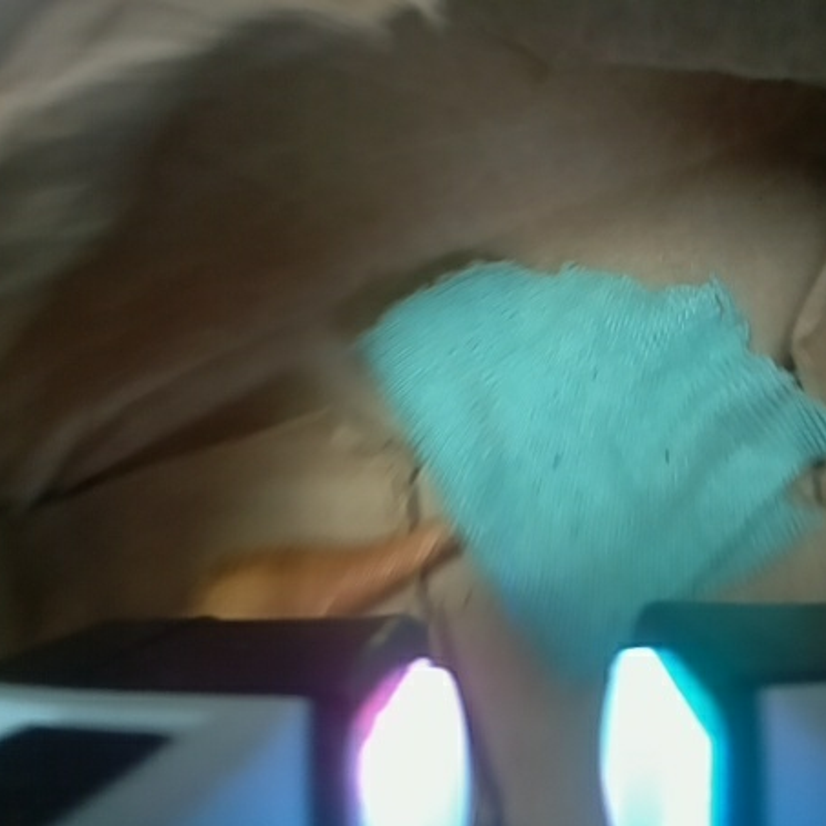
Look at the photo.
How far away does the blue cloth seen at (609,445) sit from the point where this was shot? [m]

0.144 m.

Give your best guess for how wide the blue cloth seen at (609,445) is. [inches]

3.4 in.

